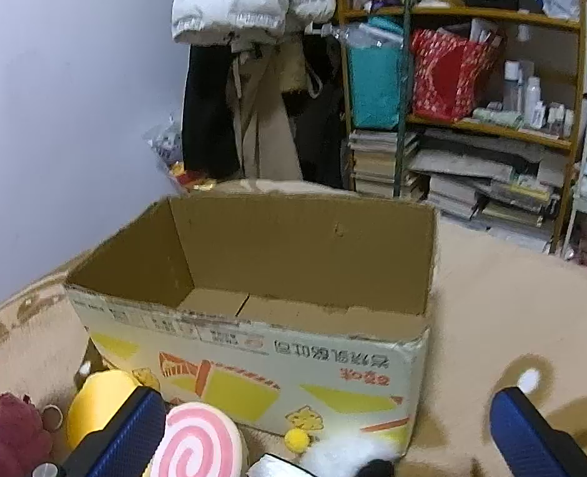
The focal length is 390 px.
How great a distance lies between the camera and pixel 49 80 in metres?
0.985

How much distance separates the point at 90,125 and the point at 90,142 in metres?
0.058

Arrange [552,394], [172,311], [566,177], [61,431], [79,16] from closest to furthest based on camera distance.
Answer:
1. [172,311]
2. [552,394]
3. [61,431]
4. [566,177]
5. [79,16]

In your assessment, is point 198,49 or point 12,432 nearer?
point 12,432

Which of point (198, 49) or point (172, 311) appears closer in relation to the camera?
point (172, 311)

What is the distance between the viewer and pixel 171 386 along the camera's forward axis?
9.89 inches

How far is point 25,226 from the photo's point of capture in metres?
1.050

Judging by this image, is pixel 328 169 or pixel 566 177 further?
pixel 328 169

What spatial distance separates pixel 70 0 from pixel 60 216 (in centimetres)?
73.7

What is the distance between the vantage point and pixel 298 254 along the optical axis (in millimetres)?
329

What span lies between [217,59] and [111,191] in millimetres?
577

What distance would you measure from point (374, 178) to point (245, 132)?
17.45 inches

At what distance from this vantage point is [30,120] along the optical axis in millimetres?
982

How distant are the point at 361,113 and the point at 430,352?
0.918 meters

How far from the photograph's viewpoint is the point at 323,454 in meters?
0.198

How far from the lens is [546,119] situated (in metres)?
0.862

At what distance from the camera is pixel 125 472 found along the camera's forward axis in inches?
2.89

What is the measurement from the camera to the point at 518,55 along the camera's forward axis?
3.132ft

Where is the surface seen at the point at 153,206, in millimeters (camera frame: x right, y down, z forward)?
(-127, -31, 334)

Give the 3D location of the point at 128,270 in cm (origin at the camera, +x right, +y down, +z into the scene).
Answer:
(-14.1, 2.5, 30.8)

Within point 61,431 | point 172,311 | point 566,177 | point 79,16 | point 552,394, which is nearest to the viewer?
point 172,311

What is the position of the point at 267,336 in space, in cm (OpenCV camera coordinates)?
(-1.3, 4.8, 18.3)

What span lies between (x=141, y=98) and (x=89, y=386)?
1211 mm
